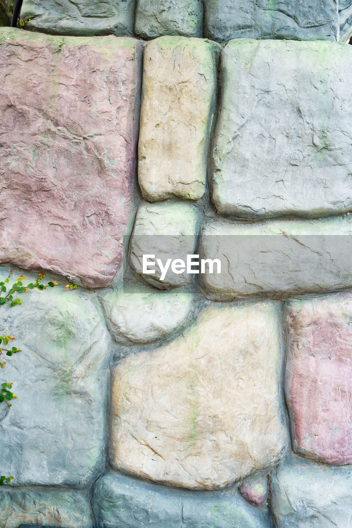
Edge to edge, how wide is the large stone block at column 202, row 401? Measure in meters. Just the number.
0.415
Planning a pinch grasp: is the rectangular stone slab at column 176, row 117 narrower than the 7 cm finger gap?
no
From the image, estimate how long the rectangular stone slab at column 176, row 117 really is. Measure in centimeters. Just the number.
38.8
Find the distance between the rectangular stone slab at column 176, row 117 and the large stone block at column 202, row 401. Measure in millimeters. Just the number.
699
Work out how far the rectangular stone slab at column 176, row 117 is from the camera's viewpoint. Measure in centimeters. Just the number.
133.9
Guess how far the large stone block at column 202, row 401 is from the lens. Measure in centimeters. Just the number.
135.1
